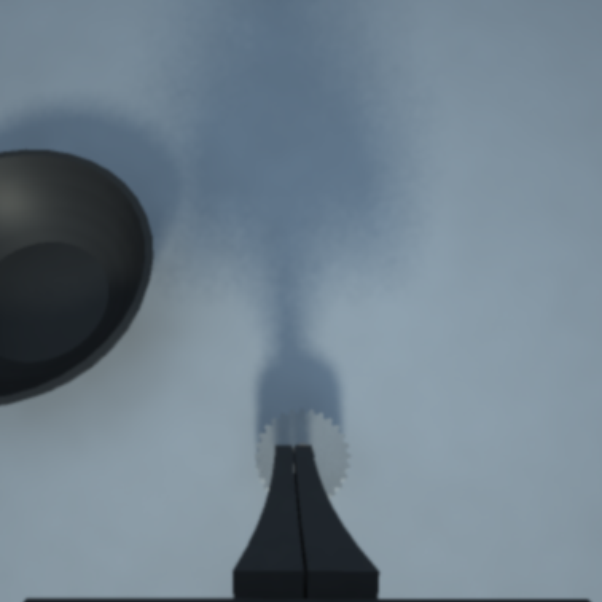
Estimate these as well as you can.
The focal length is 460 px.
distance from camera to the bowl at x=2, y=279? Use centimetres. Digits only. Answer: 19.6
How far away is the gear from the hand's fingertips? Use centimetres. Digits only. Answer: 1.2
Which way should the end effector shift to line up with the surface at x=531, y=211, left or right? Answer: right
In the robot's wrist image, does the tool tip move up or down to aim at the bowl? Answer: up
